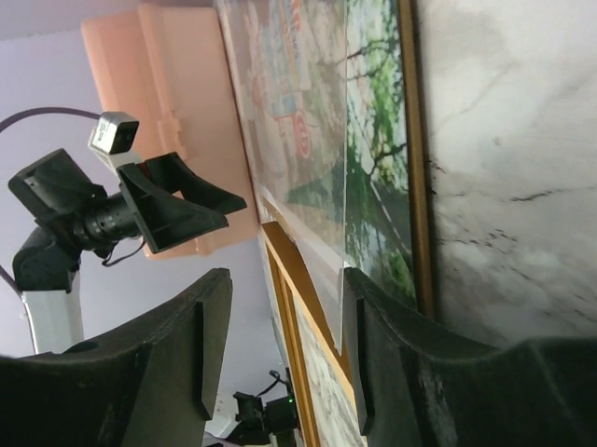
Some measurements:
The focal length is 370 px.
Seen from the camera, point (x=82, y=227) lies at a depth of 17 inches.
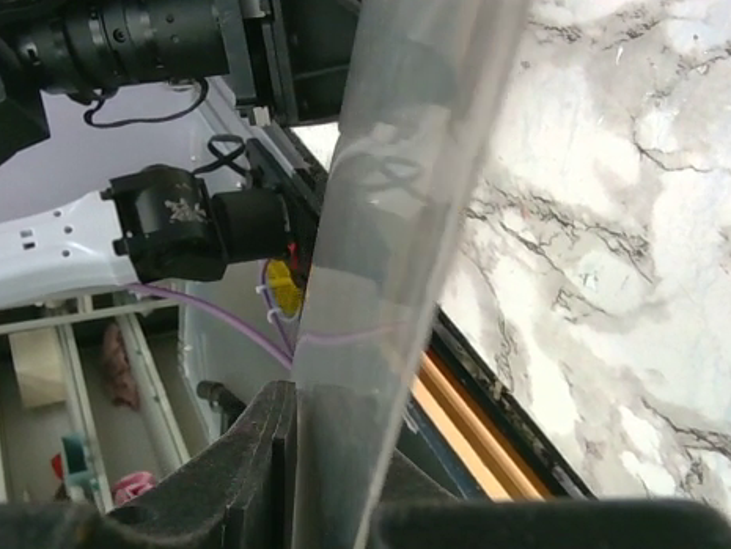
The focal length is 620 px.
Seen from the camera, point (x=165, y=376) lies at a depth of 112 inches.
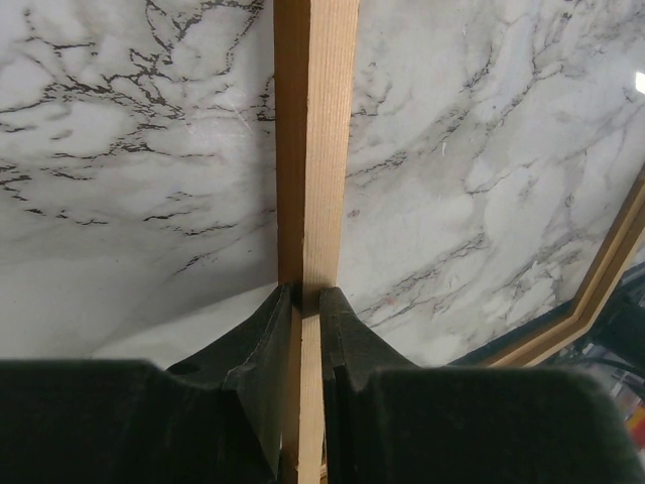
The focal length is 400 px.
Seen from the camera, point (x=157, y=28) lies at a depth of 4 inches.
